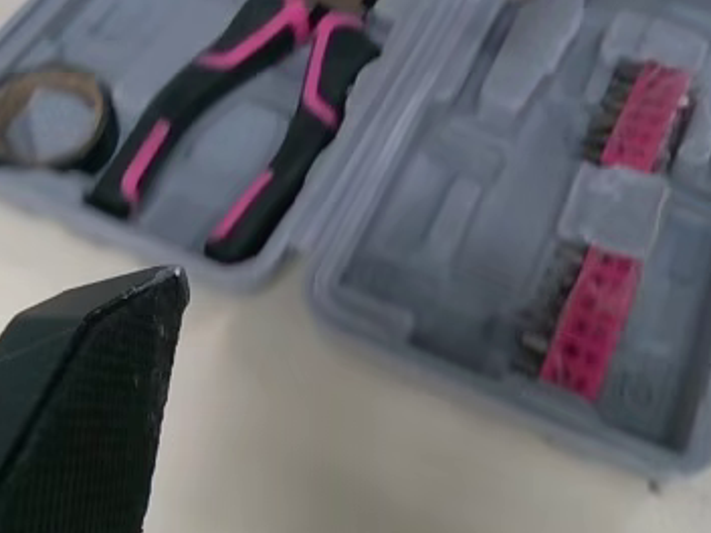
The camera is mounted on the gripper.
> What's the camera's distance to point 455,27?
270 mm
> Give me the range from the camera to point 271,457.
214 mm
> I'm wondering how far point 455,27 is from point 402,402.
131 mm
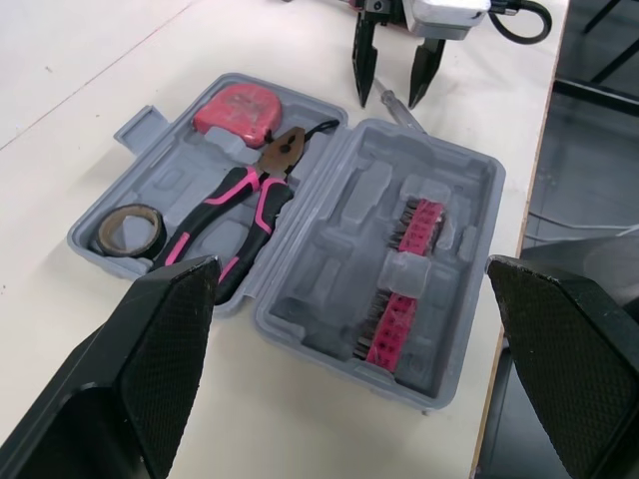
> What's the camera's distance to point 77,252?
240 mm
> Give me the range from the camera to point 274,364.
223 mm
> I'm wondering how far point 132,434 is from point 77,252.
218 mm
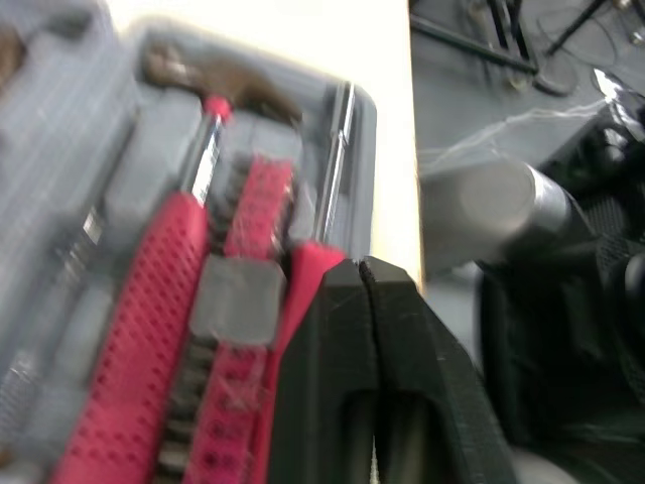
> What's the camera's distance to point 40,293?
123 mm
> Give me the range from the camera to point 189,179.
156 mm
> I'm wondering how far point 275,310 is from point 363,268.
59 mm
